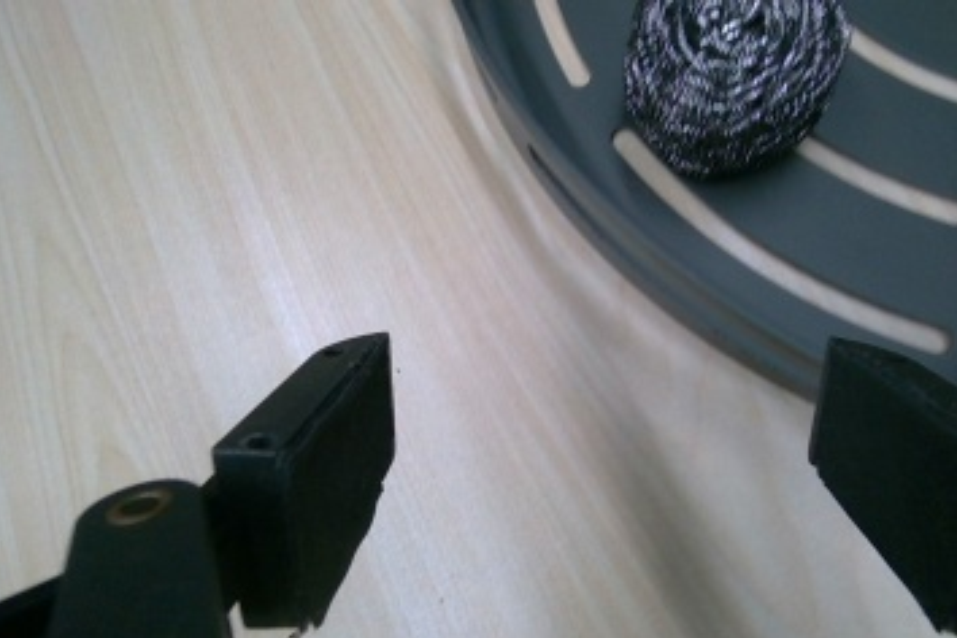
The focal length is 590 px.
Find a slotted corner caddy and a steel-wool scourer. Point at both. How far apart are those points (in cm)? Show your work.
Slotted corner caddy: at (920, 244), depth ≈ 17.2 cm
Steel-wool scourer: at (736, 79), depth ≈ 15.0 cm
Difference in the image plane ≈ 7.3 cm
Depth difference = 17.2 − 15.0 = 2.2 cm
Distance = √(difference in the image plane² + depth difference²) = √(7.3² + 2.2²) = 7.6 cm
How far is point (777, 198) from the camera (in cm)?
18.0
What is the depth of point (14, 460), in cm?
19.2
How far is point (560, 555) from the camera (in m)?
0.168
